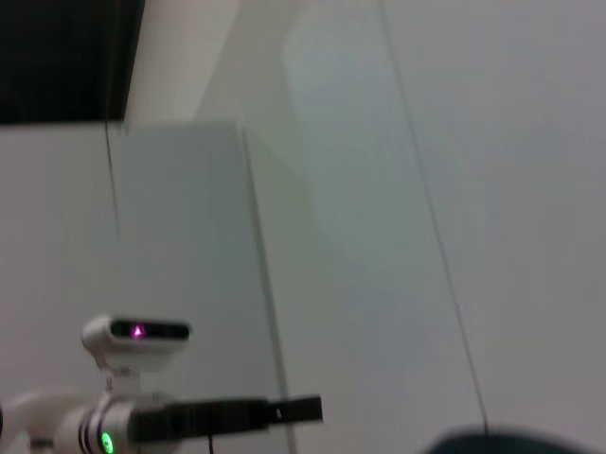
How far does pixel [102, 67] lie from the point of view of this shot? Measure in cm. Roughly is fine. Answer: Around 365 cm
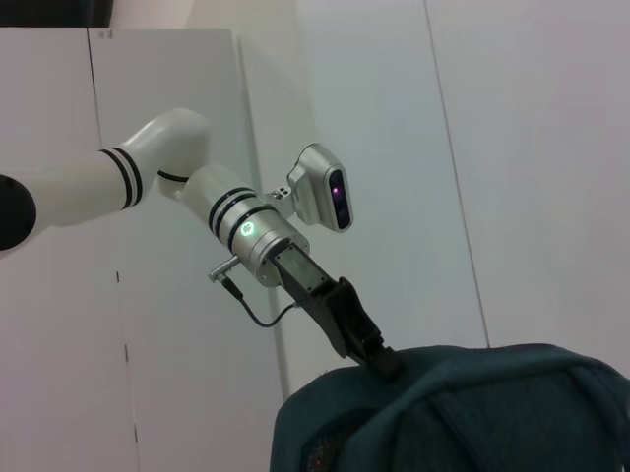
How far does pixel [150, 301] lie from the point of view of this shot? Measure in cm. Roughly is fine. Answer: Around 144 cm
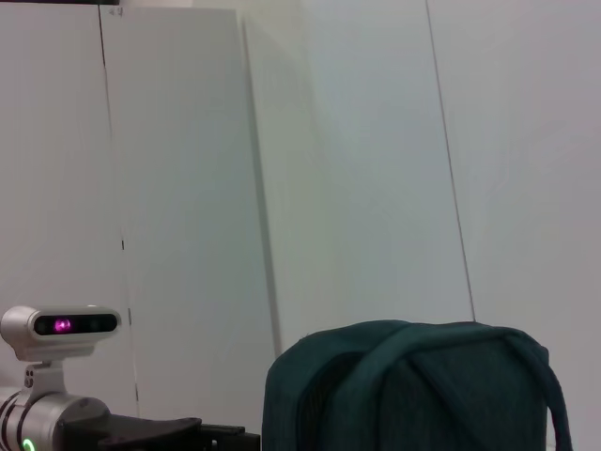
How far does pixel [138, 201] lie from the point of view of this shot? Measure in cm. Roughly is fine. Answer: Around 147 cm
